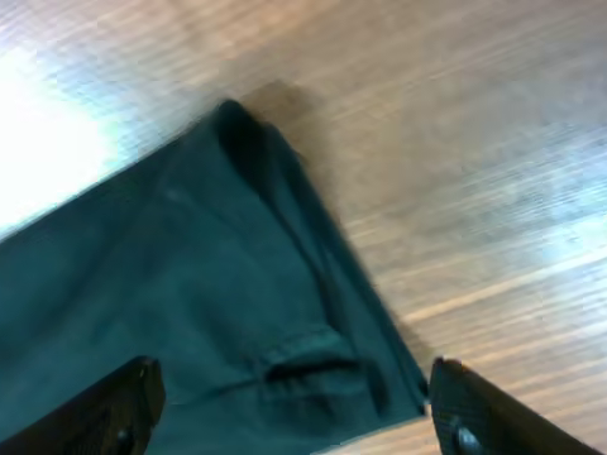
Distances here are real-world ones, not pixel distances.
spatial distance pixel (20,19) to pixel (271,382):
17.3 cm.
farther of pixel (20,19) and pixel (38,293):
Pixel (38,293).
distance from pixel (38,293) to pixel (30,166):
6.0 cm.
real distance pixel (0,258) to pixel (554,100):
23.0 cm.
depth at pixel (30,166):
16.1 cm.
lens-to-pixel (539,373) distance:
18.0 cm.
